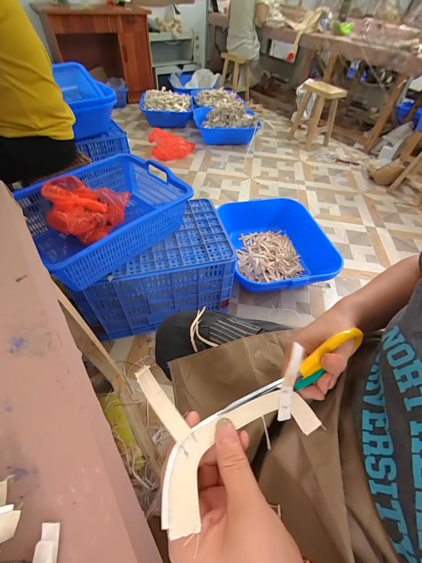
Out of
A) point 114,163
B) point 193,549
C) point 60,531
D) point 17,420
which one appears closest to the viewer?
point 193,549

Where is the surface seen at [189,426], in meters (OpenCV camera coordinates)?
(-0.017, 0.113, 0.192)

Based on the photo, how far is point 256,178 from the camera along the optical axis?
1.93 meters

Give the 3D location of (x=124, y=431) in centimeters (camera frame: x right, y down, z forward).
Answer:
(-28.8, 50.0, 82.2)

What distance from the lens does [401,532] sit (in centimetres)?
18.6

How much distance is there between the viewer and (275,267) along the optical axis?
125.0 centimetres

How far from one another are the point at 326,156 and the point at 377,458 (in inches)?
100.93

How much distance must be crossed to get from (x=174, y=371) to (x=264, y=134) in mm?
2685

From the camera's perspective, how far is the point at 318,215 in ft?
5.46

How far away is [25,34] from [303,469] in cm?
112.2

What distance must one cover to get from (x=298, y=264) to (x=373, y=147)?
1.75 m

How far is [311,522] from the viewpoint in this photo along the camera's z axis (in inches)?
10.09

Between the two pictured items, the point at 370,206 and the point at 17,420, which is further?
the point at 370,206

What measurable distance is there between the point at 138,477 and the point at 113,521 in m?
0.70

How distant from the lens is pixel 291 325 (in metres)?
1.16

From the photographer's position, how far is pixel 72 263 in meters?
0.63

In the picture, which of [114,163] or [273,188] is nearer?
[114,163]

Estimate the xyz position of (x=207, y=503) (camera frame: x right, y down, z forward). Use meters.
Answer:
(-0.002, 0.165, 0.184)

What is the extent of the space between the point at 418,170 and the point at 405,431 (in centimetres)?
224.5

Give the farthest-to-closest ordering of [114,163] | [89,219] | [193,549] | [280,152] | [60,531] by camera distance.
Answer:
[280,152] > [114,163] > [89,219] > [60,531] > [193,549]

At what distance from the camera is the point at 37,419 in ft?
0.84

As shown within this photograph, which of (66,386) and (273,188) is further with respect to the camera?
(273,188)

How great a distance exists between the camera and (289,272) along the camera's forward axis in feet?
4.14
